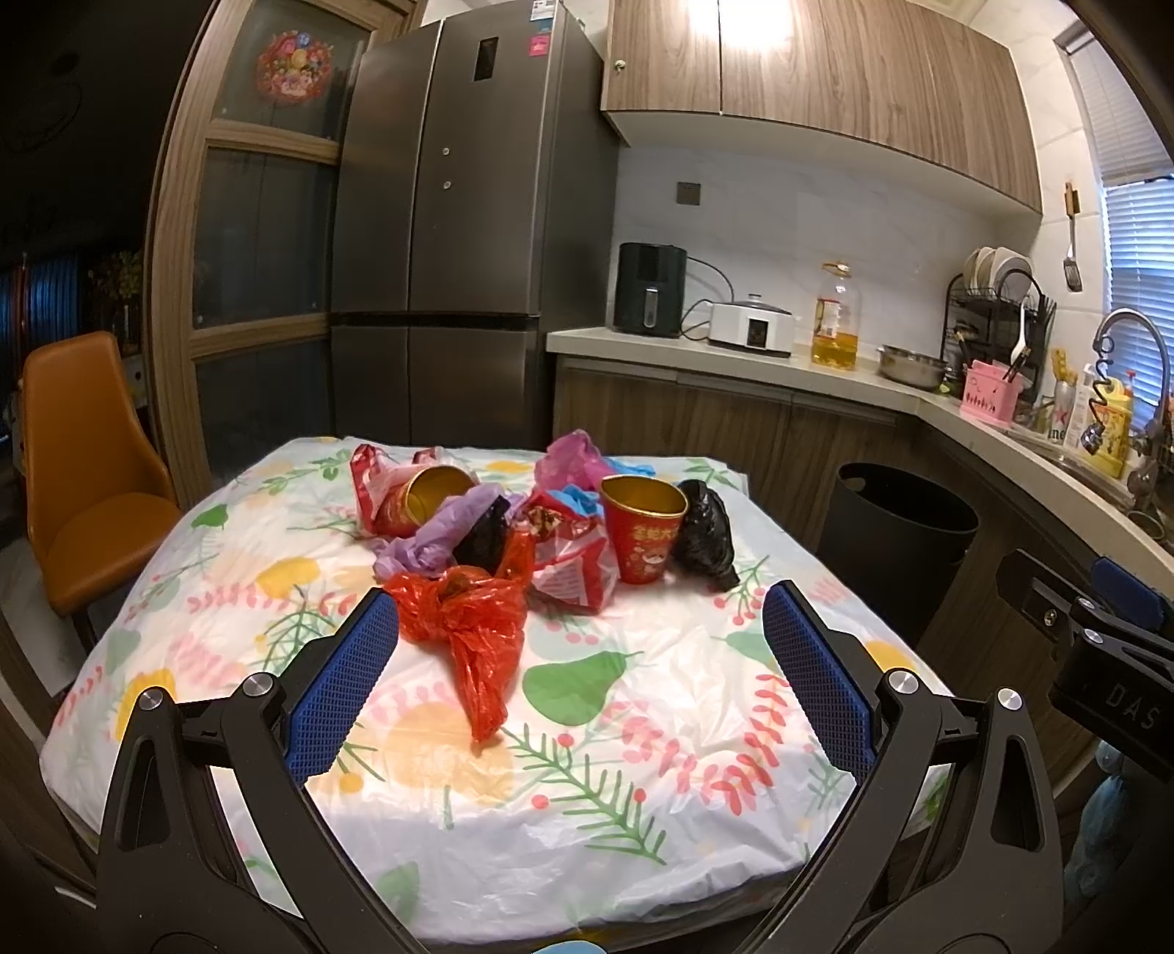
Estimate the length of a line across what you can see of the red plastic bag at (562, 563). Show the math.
Physical size ≈ 6.9 cm
Edges: (547, 595), (584, 517)
Apparent size = sqrt((584 - 547)^2 + (595 - 517)^2) = 86 px
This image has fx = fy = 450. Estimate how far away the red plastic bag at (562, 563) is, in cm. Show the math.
Distance = focal length * physical size / apparent size = 450 * 6.9 / 86 = 36.1 cm
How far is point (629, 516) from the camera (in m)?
0.363
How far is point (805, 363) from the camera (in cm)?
113.1
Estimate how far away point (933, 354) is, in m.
1.260
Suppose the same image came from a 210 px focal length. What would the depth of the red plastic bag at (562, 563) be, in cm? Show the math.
Distance = focal length * physical size / apparent size = 210 * 6.9 / 86 = 16.8 cm
